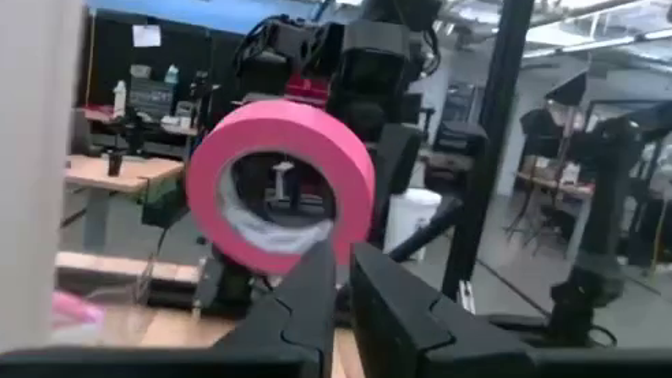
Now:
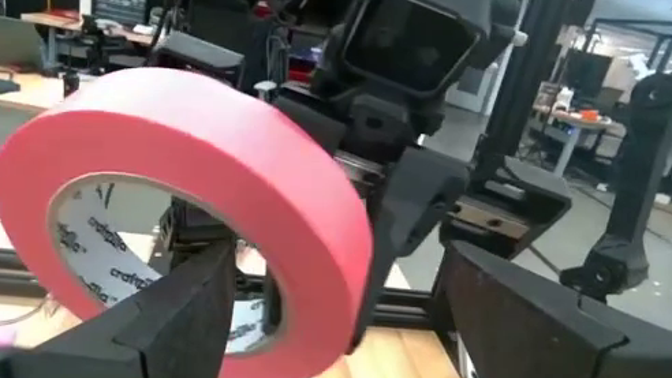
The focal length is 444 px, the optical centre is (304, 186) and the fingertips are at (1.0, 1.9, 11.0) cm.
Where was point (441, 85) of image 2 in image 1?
[396, 92]
